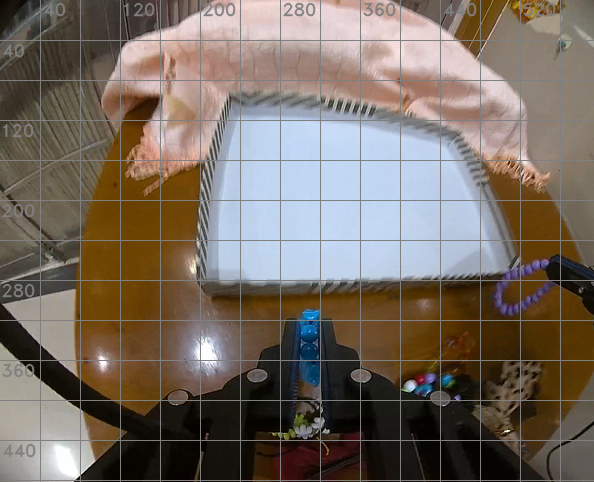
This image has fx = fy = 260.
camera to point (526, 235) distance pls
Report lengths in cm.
28.5 centimetres

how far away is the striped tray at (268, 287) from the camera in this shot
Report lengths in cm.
17.7 centimetres

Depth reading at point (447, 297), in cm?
21.6 centimetres

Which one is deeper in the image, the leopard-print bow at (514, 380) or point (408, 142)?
point (408, 142)

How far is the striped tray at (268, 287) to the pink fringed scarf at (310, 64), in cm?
27.9 centimetres

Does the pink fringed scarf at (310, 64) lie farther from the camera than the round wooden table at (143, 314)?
yes

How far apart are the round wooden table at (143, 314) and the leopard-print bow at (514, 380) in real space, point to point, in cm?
33.5 centimetres

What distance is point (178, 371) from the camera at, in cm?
16.1 centimetres

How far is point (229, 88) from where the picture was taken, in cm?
28.8 centimetres

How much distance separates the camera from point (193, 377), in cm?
16.0 centimetres

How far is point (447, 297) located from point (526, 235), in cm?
23.7 centimetres

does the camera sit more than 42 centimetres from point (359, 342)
no

